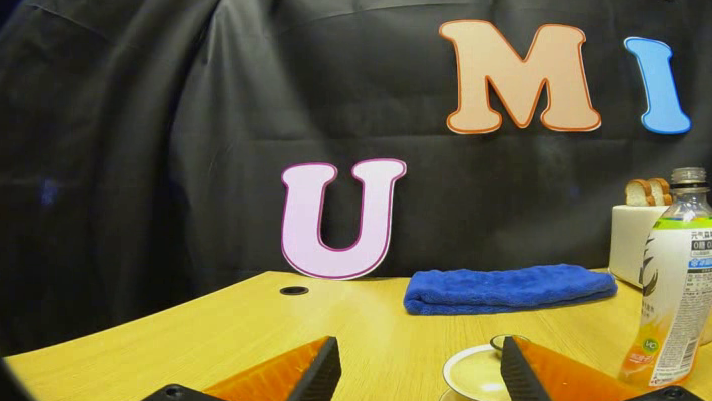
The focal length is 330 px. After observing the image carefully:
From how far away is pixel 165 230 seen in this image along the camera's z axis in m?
0.743

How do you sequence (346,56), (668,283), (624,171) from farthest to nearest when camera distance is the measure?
1. (346,56)
2. (624,171)
3. (668,283)

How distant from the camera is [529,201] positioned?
60.8 centimetres

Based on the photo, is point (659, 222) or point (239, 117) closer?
point (659, 222)

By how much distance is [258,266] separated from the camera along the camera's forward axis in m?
0.747

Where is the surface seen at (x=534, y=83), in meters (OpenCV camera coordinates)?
(0.389, -0.306, 0.597)

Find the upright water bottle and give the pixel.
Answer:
(679, 286)

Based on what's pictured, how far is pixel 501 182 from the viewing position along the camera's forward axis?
0.626m

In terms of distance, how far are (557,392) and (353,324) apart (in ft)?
1.198

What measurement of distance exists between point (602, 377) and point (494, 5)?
0.895m

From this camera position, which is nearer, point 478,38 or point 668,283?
point 668,283

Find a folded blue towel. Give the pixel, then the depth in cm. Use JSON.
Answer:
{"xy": [508, 288], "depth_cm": 45.9}

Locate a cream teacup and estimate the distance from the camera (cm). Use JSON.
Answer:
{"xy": [476, 384], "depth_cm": 15.9}

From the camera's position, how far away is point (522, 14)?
1.973 ft

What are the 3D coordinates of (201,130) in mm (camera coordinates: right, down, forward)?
(-430, -210, 791)

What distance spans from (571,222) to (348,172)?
512 millimetres

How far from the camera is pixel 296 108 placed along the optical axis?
75.7 cm

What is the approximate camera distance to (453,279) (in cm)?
53.4

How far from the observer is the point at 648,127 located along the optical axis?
0.492 meters

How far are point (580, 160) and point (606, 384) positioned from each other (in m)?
0.668
